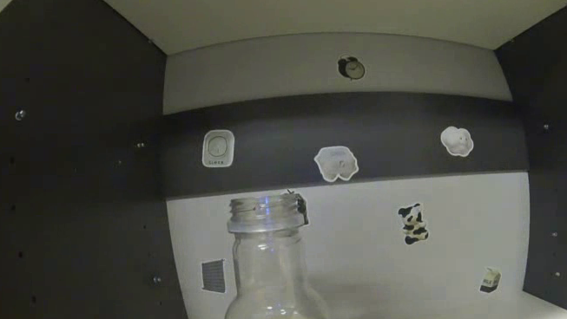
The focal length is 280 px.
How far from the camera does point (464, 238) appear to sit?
27.4 centimetres

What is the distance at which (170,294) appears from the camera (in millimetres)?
259

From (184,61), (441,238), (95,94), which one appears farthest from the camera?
(184,61)

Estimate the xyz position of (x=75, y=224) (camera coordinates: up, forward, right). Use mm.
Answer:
(-42, 152, -149)

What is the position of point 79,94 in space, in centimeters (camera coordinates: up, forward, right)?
(6.9, 17.3, -16.0)

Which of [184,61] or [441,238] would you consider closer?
[441,238]

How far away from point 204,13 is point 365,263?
37.7 cm

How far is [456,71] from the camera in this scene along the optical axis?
0.315 m

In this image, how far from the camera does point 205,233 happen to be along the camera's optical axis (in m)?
0.296

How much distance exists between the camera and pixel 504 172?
0.284m

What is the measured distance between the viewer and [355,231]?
11.26 inches

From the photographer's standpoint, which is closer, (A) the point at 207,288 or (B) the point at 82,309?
(B) the point at 82,309

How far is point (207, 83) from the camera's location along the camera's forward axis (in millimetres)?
332

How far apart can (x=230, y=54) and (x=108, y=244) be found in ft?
0.944

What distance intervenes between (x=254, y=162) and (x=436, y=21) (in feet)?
1.053

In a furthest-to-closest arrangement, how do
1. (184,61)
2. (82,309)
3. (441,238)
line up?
(184,61) → (441,238) → (82,309)

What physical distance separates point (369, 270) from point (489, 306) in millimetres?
203

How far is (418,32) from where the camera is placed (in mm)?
321

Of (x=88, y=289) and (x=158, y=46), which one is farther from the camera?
(x=158, y=46)

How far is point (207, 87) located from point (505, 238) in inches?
17.60

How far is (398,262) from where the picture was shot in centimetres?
27.6

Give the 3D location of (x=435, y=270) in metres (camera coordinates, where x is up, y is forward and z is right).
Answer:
(-0.143, 0.270, 0.184)

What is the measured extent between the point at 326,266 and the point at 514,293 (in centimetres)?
29.9
